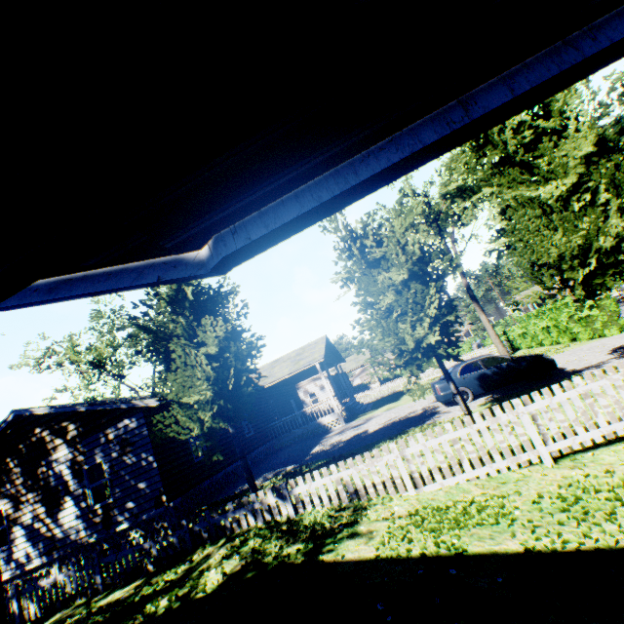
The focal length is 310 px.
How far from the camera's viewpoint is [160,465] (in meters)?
11.4

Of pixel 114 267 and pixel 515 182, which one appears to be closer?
pixel 114 267

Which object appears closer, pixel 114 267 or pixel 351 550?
pixel 114 267

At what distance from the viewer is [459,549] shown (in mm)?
4512

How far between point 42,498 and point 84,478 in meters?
2.08

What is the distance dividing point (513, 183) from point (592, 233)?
2.61 m

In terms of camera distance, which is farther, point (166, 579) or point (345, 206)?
point (166, 579)

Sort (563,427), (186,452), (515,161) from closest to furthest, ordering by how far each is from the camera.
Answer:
(563,427) < (515,161) < (186,452)

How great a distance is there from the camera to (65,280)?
1.90 m

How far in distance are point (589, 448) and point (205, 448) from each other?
13.5 metres

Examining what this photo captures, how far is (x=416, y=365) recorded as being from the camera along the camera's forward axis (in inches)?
328

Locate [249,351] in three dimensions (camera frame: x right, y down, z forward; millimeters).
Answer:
(-1931, 1212, 9578)

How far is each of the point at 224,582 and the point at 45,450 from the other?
11.5 metres

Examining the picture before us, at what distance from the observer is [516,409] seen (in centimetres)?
643

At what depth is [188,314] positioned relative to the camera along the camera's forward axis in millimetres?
9727

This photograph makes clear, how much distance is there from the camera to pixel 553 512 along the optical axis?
4.85 meters

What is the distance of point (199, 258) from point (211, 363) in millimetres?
8943

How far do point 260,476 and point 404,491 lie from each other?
7.90 metres

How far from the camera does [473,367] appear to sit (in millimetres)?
13305

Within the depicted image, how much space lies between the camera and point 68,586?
8.05 m

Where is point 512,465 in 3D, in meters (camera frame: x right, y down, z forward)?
(4.06, 3.11, 6.32)

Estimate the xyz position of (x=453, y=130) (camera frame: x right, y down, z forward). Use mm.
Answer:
(641, -822, 1410)

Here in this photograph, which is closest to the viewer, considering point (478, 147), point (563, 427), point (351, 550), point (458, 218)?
point (351, 550)
